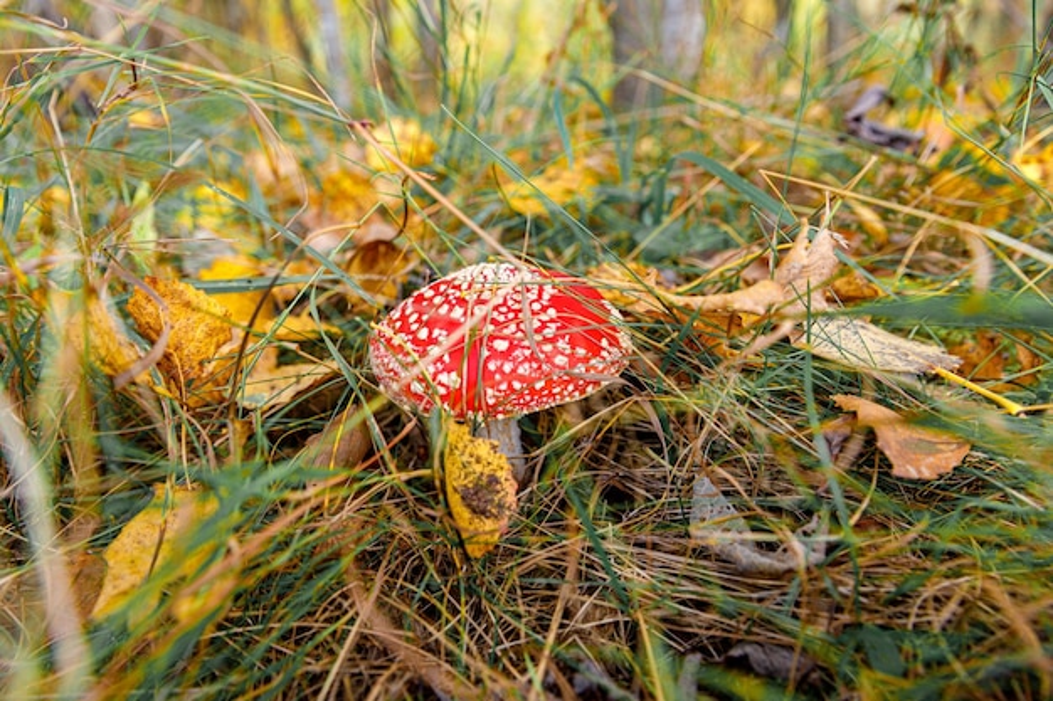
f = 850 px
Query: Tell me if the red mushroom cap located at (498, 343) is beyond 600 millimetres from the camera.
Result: Nope
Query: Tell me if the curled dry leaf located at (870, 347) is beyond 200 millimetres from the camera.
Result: Yep
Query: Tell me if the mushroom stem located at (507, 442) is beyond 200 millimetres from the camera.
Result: Yep
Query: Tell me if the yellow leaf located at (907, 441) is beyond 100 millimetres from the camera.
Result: Yep
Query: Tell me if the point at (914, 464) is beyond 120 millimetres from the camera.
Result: Yep
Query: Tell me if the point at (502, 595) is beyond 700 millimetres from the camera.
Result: Nope
